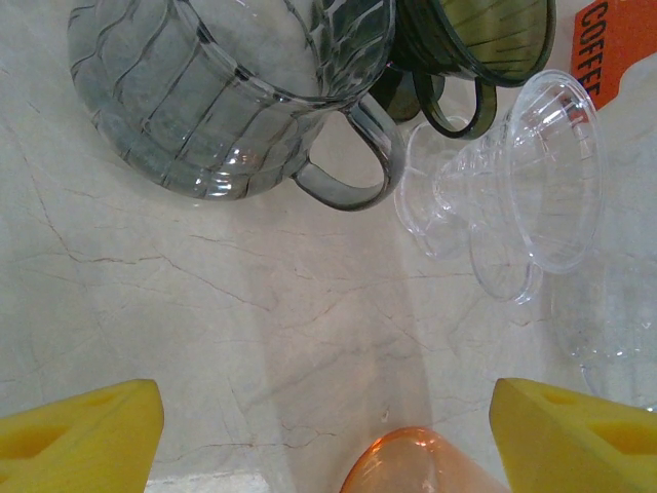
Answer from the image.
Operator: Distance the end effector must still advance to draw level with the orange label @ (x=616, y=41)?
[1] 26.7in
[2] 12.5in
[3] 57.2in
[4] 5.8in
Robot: [2] 12.5in
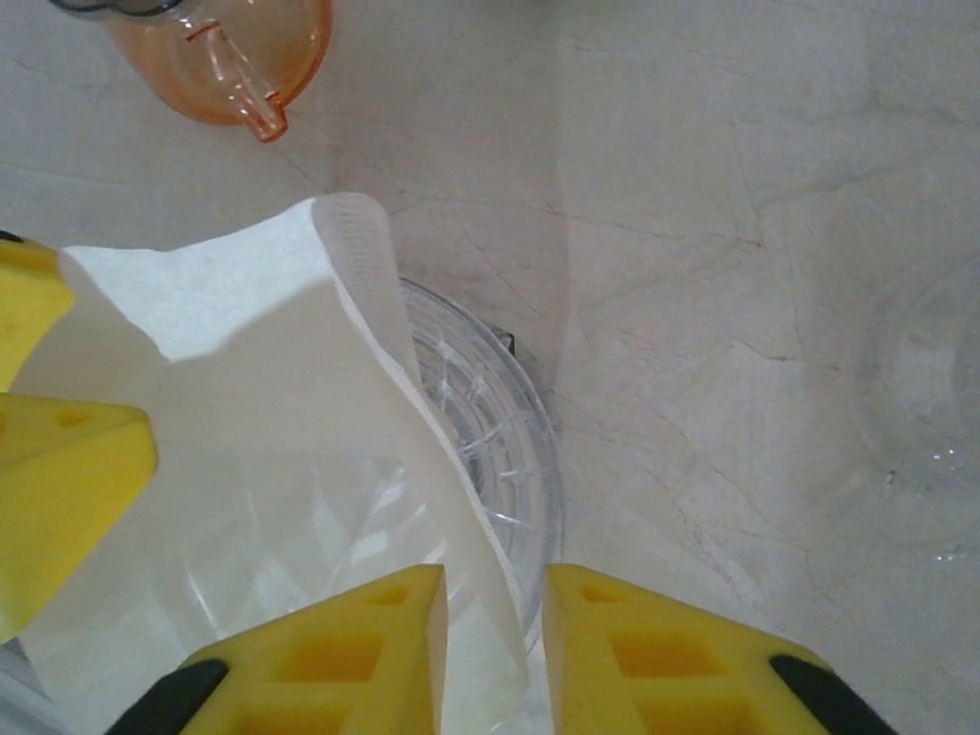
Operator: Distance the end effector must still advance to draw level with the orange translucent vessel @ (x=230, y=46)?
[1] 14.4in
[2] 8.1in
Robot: [2] 8.1in
